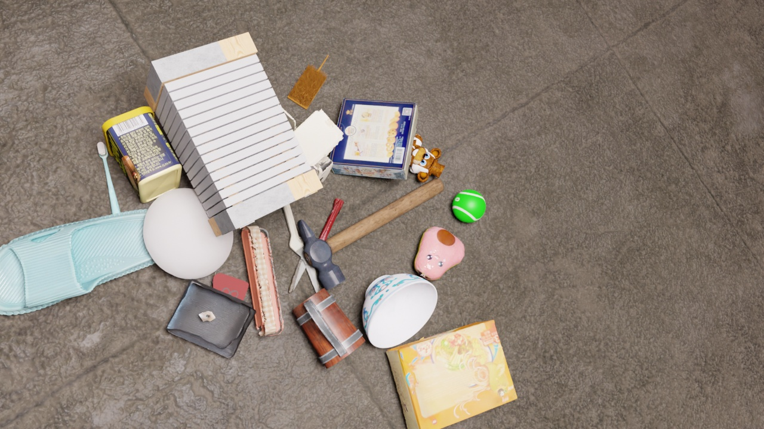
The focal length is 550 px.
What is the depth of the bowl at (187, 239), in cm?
87.2
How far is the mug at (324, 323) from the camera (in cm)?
89.8
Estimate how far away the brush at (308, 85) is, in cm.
106.0
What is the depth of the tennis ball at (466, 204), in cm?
107.9
